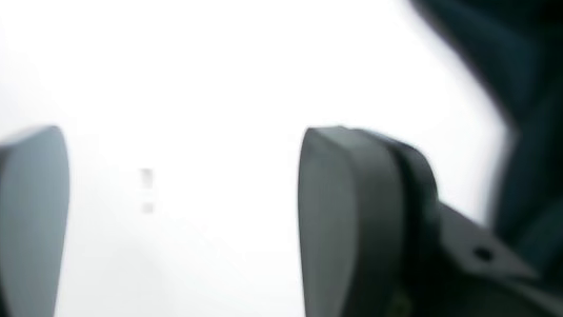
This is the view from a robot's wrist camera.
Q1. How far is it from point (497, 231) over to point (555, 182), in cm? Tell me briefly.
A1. Measured in 3D, the distance from point (497, 231) to point (555, 182) is 2.9 centimeters.

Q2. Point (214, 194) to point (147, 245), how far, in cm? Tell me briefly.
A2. A string stretched from point (214, 194) to point (147, 245) would measure 3.6 centimeters.

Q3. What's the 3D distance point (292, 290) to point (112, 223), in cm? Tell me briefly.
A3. Point (292, 290) and point (112, 223) sit about 8.3 centimeters from each other.

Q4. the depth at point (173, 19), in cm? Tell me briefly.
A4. From the lens, point (173, 19) is about 30.3 centimeters away.

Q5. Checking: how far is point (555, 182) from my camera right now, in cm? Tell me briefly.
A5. Point (555, 182) sits 23.5 centimeters from the camera.

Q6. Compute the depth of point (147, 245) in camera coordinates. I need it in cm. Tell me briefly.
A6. In camera coordinates, point (147, 245) has a depth of 23.3 centimeters.

